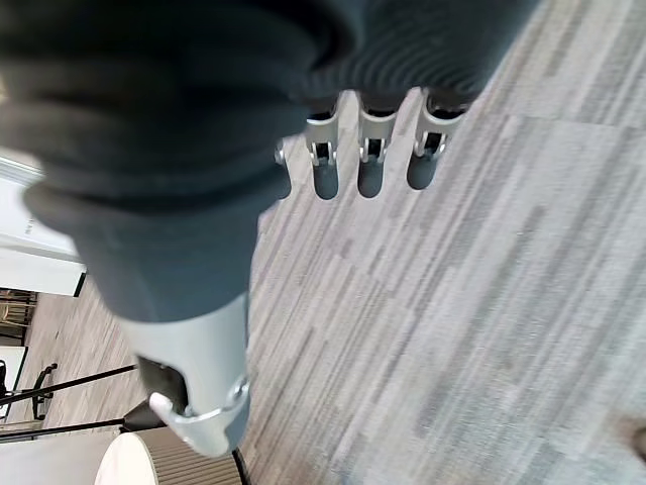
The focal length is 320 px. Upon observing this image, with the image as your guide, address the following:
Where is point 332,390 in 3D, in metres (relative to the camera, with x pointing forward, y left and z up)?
(0.804, -0.060, -0.333)

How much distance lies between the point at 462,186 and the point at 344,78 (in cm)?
70.1

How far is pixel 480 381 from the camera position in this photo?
583 millimetres

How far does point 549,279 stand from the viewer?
0.545m

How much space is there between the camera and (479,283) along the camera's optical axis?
619 mm

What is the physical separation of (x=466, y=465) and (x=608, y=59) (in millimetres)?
760

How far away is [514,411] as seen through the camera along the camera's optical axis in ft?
1.765

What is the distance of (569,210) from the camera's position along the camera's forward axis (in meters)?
0.545

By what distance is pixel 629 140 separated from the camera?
19.94 inches

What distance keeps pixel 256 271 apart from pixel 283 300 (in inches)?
7.52

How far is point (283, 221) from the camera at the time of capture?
3.576 feet

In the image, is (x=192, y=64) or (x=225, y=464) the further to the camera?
(x=225, y=464)

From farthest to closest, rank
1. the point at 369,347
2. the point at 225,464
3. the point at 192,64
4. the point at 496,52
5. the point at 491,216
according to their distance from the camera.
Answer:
the point at 225,464, the point at 369,347, the point at 491,216, the point at 496,52, the point at 192,64

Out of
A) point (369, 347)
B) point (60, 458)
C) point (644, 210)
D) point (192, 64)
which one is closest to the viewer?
point (192, 64)

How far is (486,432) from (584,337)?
0.746 feet

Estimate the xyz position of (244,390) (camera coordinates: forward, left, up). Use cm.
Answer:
(7.5, 1.5, -3.1)

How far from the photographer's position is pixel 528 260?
57.2 centimetres

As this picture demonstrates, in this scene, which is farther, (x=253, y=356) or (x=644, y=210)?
(x=253, y=356)

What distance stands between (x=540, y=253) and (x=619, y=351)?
0.182 meters

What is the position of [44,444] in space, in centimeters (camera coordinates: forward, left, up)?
(137.1, 114.9, -80.8)

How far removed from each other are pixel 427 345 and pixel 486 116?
1.636ft

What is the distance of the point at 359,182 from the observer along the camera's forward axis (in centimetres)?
17.5

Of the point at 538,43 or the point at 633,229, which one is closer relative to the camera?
the point at 633,229
